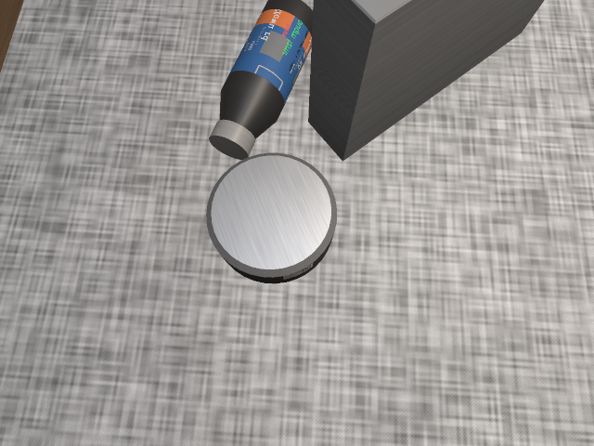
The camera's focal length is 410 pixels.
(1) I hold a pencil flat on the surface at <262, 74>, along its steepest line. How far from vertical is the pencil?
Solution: 74°
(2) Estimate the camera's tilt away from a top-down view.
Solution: 17°
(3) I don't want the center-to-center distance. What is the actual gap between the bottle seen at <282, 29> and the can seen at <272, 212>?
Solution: 6 mm
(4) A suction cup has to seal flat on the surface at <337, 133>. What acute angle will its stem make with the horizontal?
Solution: 0°
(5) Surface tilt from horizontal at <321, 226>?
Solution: 0°
